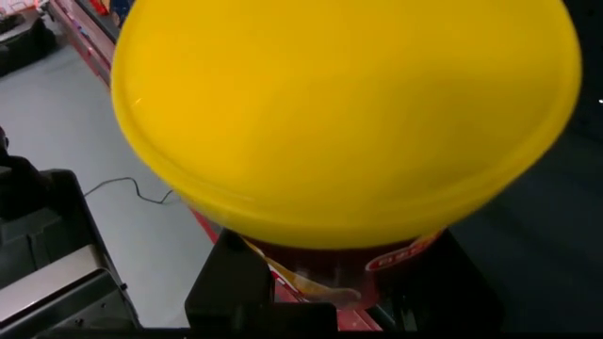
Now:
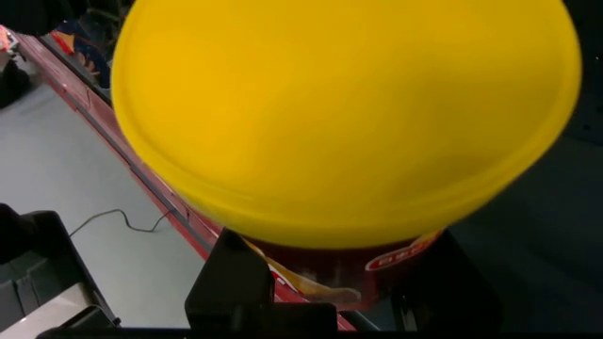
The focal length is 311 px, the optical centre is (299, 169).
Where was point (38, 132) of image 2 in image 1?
[59, 92]
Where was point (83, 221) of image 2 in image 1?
[96, 184]
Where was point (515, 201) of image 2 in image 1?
[559, 218]
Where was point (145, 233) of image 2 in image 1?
[155, 204]
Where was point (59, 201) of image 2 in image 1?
[75, 163]
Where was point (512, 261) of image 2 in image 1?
[552, 280]
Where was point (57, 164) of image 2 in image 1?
[76, 126]
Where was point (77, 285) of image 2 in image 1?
[88, 247]
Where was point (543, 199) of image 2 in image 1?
[590, 218]
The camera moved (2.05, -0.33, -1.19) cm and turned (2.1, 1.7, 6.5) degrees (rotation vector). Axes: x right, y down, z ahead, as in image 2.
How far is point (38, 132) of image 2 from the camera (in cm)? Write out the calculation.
Match in image 1: (59, 92)
Lens distortion: small
Corrected for the turn = (59, 92) rotated by (-2.1, -1.7, -6.5) degrees = (39, 131)
Shift in x = 39 - 38 = 1 px, too small to triangulate
Depth by eye ≈ 194.3 cm
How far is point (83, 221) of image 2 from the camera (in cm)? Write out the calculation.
Match in image 1: (96, 184)
Lens distortion: small
Corrected for the turn = (96, 184) rotated by (-2.1, -1.7, -6.5) degrees = (86, 220)
Shift in x = 86 - 83 = 3 px, too small to triangulate
Depth by eye ≈ 148.2 cm
